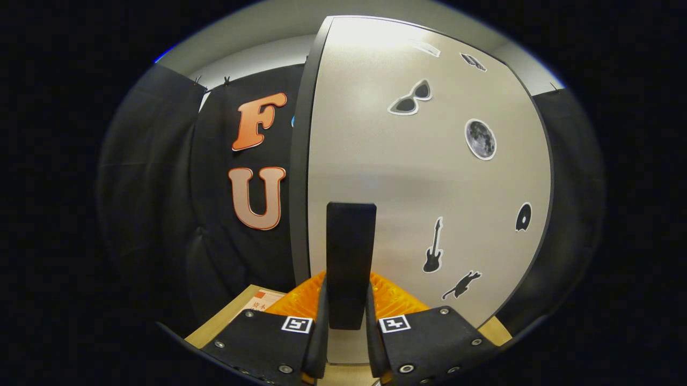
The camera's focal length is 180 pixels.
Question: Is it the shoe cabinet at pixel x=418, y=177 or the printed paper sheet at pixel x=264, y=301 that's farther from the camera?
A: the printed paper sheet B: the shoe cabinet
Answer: A: the printed paper sheet

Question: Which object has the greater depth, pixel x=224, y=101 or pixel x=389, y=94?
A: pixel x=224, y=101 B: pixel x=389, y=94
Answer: A: pixel x=224, y=101

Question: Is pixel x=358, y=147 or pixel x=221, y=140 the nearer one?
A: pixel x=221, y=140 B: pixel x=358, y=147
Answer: B: pixel x=358, y=147

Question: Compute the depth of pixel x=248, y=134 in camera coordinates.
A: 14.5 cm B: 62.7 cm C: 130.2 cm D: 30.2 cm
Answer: B: 62.7 cm

